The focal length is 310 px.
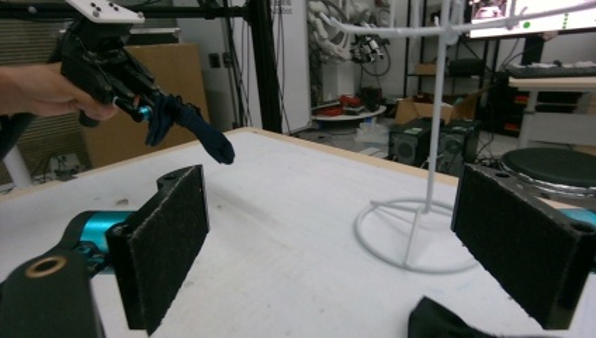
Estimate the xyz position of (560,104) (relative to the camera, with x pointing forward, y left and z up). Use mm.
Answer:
(1993, -1727, 422)

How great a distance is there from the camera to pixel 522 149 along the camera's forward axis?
3.644ft

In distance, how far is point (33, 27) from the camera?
2347mm

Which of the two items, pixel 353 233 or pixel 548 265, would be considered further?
pixel 353 233

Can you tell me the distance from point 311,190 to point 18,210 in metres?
0.441

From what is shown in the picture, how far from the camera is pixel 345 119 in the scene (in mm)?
2996

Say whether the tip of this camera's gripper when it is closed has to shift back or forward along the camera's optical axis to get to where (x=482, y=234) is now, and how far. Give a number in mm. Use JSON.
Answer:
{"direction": "back", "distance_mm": 25}

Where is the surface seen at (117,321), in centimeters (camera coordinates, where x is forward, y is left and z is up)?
(25.4, 15.2, -12.8)

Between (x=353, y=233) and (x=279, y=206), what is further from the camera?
(x=279, y=206)

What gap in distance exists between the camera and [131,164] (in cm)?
60.9

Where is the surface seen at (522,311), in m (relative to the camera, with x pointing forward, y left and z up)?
(0.236, -0.175, -0.111)

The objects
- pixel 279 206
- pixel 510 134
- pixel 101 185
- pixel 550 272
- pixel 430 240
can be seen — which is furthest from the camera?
pixel 510 134

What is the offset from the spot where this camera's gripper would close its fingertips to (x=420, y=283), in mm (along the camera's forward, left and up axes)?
(157, -100, -93)

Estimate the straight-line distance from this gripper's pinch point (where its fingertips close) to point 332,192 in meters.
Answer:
0.332

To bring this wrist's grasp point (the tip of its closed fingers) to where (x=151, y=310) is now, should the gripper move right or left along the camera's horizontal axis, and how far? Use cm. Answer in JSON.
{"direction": "left", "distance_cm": 4.1}

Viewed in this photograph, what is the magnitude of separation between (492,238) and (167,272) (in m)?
0.086

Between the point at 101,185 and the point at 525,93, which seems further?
the point at 525,93

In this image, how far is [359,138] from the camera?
280.9cm

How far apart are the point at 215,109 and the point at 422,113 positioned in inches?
67.22

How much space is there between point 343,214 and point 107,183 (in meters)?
0.415

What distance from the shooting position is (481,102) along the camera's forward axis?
260.6 centimetres

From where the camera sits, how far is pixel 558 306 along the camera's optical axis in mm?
66

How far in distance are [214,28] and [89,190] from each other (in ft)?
6.653

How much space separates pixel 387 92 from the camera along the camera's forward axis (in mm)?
3582

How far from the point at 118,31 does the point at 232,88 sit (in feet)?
6.721

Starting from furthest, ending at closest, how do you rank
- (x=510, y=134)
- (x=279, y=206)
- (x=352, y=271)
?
(x=510, y=134)
(x=279, y=206)
(x=352, y=271)

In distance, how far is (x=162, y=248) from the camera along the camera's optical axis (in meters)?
0.070
